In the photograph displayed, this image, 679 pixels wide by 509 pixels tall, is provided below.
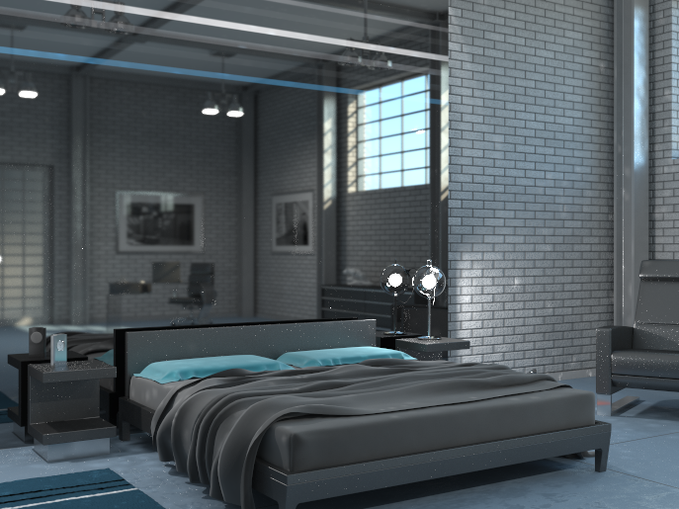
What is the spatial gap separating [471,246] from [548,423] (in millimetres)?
3038

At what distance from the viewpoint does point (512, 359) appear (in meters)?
7.50

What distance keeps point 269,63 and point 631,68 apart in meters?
3.68

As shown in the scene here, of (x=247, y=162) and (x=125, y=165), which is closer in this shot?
(x=125, y=165)

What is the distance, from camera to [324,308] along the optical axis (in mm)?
6382

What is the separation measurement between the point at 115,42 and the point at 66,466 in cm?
259

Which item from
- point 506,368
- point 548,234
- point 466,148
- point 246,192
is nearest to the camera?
point 506,368

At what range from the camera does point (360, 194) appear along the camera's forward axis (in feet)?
21.4

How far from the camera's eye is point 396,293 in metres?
6.70

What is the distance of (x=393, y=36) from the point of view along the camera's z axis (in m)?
6.68

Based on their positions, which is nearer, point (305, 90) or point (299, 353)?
point (299, 353)

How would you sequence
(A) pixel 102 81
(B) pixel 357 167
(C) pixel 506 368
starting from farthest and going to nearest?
(B) pixel 357 167 → (A) pixel 102 81 → (C) pixel 506 368

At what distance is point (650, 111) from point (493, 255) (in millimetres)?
2181

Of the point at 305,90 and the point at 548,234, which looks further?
the point at 548,234

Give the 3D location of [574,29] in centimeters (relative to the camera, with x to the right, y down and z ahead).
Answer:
(215, -206, 787)

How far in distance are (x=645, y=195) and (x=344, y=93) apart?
3.20m

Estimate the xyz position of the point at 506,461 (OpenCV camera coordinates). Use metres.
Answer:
(0.81, 1.00, 4.19)

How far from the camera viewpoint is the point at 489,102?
736 centimetres

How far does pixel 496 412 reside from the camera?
423 centimetres

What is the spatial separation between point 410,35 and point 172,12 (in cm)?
191

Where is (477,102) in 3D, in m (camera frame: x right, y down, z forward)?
(1.16, -1.28, 7.29)

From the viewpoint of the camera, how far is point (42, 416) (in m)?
5.24

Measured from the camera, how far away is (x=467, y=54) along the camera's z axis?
7.23 m
